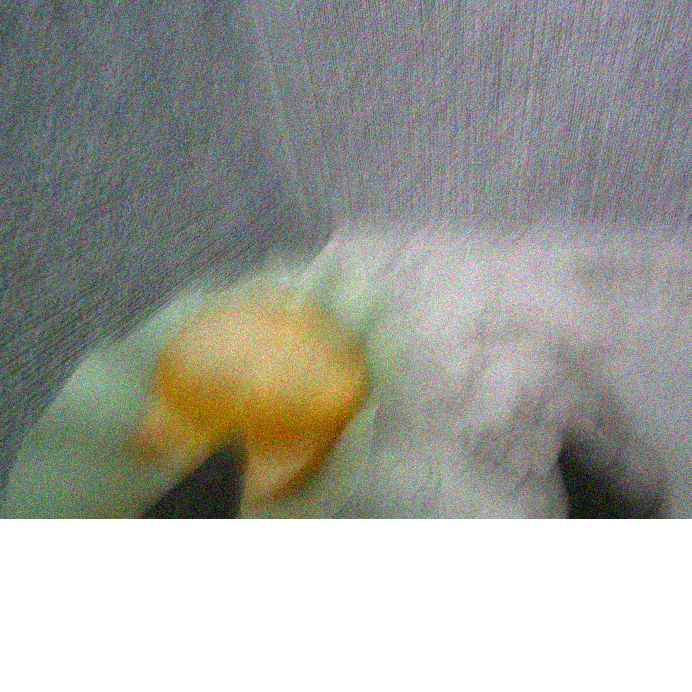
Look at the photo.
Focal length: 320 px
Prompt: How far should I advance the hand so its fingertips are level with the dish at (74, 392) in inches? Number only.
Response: 3.5

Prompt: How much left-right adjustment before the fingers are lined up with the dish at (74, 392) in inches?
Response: 8.1 to the left

